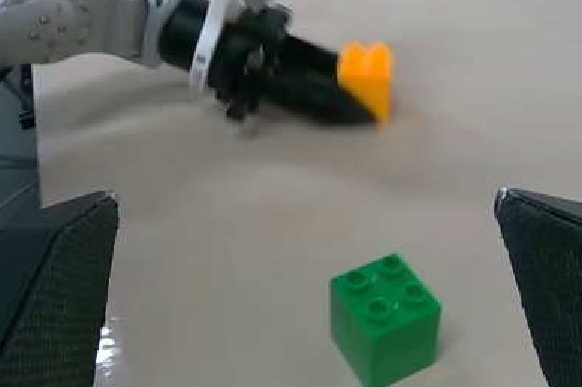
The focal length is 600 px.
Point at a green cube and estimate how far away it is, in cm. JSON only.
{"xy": [386, 317], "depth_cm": 20.4}
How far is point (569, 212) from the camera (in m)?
0.082
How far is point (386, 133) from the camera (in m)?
0.353
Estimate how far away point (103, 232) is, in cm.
8.9
